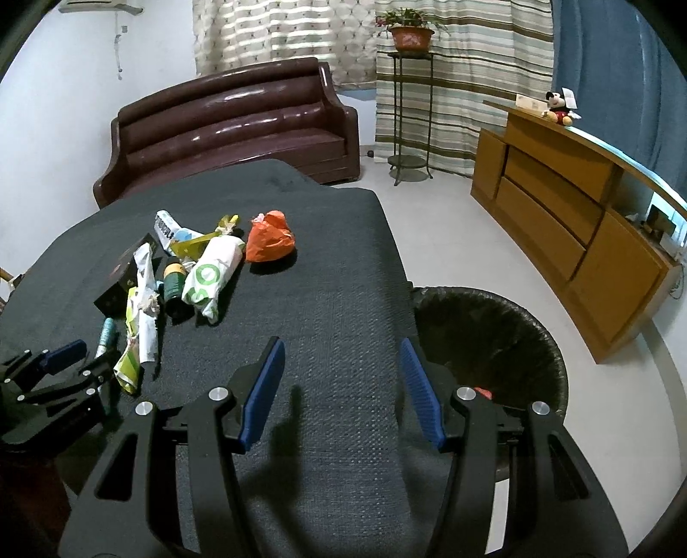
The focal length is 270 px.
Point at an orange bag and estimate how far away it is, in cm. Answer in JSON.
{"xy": [271, 241], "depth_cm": 20.2}
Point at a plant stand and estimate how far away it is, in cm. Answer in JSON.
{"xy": [411, 162], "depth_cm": 165.8}
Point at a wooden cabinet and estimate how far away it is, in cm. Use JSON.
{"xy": [567, 215], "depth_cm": 72.9}
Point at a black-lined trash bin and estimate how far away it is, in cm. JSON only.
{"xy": [494, 335], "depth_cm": 30.7}
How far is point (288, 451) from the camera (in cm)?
11.3
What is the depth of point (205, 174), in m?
0.484
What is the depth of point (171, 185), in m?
0.460
